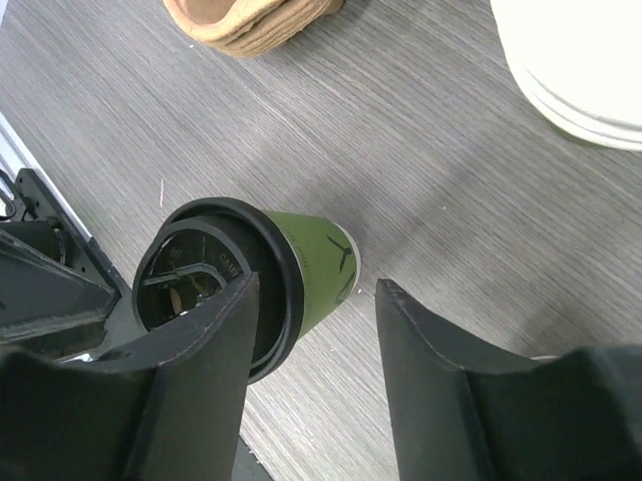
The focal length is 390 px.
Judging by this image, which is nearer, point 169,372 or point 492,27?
point 169,372

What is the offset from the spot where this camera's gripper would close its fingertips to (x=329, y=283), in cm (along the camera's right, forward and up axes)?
(0.6, 5.1, -0.4)

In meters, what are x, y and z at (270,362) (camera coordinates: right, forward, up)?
(-0.022, 0.168, -0.053)

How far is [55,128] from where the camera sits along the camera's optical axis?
0.415 m

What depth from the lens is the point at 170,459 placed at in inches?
2.79

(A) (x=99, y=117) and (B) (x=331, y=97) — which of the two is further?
(A) (x=99, y=117)

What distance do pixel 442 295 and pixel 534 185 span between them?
0.081 meters

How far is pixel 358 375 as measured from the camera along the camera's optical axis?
27.4 centimetres

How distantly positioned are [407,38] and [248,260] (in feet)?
0.573

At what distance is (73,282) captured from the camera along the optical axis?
15.4 cm

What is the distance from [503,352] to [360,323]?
0.636 ft

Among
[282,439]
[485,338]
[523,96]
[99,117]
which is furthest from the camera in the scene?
[99,117]

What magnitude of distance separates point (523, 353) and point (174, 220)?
0.203 metres

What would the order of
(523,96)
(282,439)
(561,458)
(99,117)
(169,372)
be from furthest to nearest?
(99,117) > (282,439) > (523,96) > (169,372) > (561,458)

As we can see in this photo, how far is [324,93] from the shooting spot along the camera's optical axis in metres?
0.267

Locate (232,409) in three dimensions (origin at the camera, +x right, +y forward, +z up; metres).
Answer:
(-0.025, 0.109, -0.047)

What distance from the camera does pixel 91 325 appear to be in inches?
7.04

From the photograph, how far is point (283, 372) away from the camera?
0.303m

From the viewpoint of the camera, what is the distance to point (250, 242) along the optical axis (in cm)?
16.4

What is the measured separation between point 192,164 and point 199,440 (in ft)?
0.925

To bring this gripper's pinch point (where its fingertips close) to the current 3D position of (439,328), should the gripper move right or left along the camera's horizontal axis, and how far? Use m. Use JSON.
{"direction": "right", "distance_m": 0.031}

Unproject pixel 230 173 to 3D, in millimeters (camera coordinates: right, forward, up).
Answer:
(-73, 311, 52)

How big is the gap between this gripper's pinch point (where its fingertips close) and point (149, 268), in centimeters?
8.4

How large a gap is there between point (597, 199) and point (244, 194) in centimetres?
22.9

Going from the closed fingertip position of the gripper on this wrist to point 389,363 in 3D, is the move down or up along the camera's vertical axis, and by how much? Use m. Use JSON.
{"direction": "down", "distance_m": 0.020}

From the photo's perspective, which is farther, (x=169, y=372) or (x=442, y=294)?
(x=442, y=294)

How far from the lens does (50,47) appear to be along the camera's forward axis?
1.332ft
